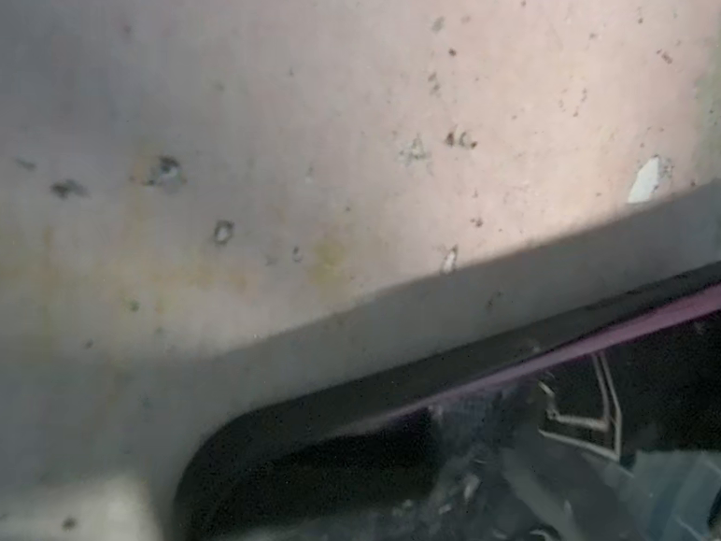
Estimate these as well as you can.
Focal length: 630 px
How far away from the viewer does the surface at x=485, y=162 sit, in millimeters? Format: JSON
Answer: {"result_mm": 109}
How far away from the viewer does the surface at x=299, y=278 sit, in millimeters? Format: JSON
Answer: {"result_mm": 94}
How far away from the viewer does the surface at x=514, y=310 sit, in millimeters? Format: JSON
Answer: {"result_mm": 126}
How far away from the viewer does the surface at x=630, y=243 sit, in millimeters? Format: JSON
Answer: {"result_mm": 144}
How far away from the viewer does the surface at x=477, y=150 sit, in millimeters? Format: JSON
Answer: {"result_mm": 107}
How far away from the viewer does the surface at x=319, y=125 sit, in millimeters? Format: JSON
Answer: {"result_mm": 88}
